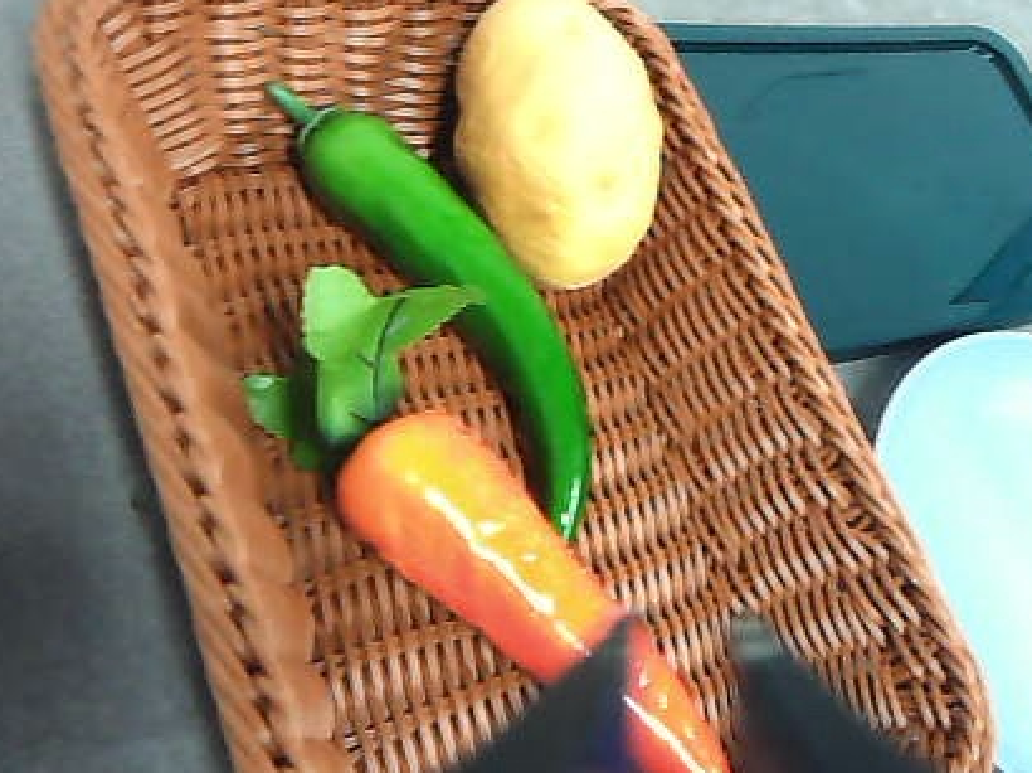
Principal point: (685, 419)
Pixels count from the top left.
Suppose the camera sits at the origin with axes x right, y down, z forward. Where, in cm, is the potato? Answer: -3.7, -8.6, 33.6
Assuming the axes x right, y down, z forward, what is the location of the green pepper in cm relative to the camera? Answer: -4.9, -2.2, 33.8
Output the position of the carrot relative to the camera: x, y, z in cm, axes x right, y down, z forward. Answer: -4.9, 3.2, 29.5
